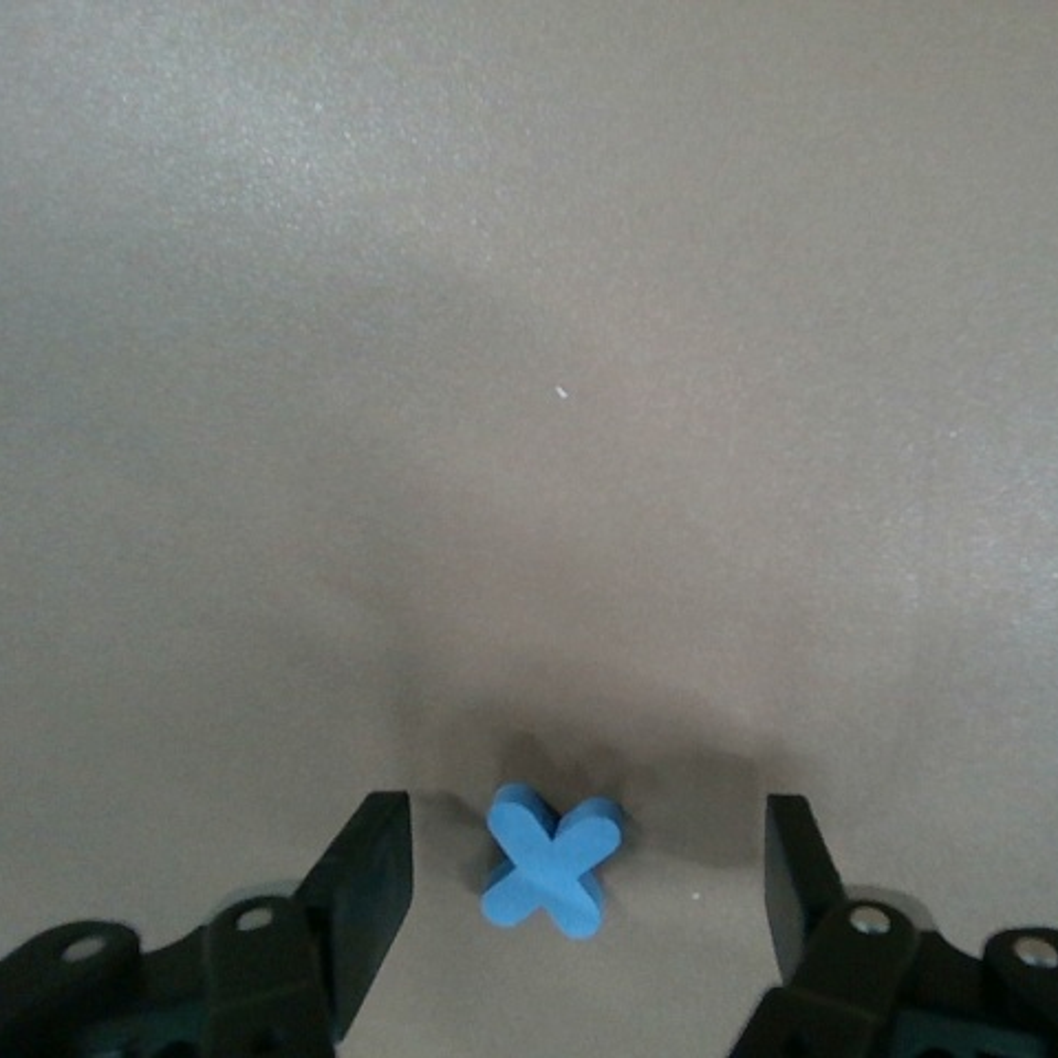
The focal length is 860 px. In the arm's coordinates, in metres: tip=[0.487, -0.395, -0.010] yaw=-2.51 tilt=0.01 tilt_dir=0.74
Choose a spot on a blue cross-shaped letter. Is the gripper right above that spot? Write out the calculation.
Blue cross-shaped letter: at (552, 849)
Where the gripper would land: (585, 861)
Gap right in the image ≈ -0.005 m
Gap up in the image ≈ 0.007 m
Image right, in the arm's axes = (cos(yaw), sin(yaw)) = (cos(-2.51), sin(-2.51)) = (-0.807, -0.590)
Image up, in the arm's axes = (-sin(yaw), cos(yaw)) = (0.590, -0.807)
Move = gap right * image right + gap up * image up = -0.005 * (-0.807, -0.590) + 0.007 * (0.590, -0.807) = (0.008, -0.003) m
Target = tip + move = (0.487, -0.395) + (0.008, -0.003) = (0.495, -0.398) m
Length of the move = sqrt(0.008^2 + (-0.003)^2) = 0.009 m
Lined up (within 0.02 m)? 0.009 < 0.02, so yes
